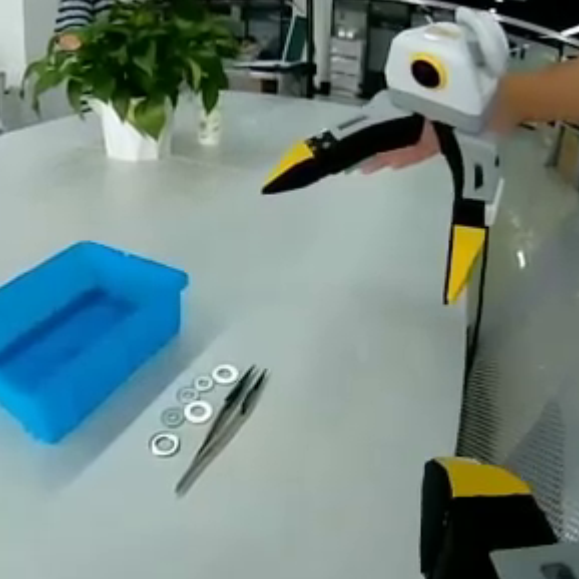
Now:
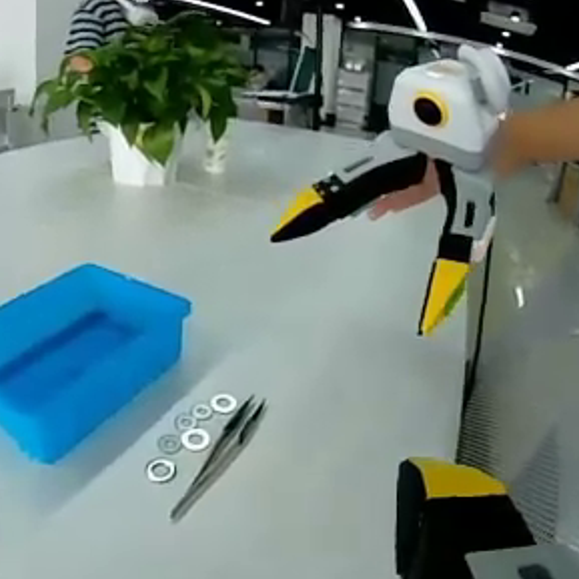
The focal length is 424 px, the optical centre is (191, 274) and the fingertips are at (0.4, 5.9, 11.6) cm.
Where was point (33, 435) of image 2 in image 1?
[35, 416]
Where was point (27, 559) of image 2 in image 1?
[31, 540]
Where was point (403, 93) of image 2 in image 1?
[400, 55]
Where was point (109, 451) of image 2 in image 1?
[112, 428]
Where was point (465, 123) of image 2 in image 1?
[464, 85]
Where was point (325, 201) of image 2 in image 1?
[316, 156]
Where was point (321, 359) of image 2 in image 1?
[322, 327]
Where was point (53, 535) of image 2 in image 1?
[57, 515]
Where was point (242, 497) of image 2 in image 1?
[247, 471]
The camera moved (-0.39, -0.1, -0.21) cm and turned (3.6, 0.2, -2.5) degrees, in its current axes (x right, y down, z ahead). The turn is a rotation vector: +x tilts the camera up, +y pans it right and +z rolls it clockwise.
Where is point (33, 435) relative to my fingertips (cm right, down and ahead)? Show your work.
Match in image 1: (35, 416)
Lens distortion: too large to triangulate
Depth by eye ≈ 22.8 cm
Right of the camera ≈ -9.5 cm
Down from the camera ≈ 9.7 cm
Offset = (right, down, depth) − fingertips = (-9.5, 9.7, 22.8) − (0.4, 5.9, 11.6) = (-9.9, 3.8, 11.2) cm
Between the fingers? no
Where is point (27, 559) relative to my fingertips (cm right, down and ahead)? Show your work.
Match in image 1: (31, 540)
Lens distortion: too large to triangulate
Depth by eye ≈ 18.2 cm
Right of the camera ≈ -9.1 cm
Down from the camera ≈ 15.8 cm
Offset = (right, down, depth) − fingertips = (-9.1, 15.8, 18.2) − (0.4, 5.9, 11.6) = (-9.5, 9.9, 6.6) cm
Between the fingers? no
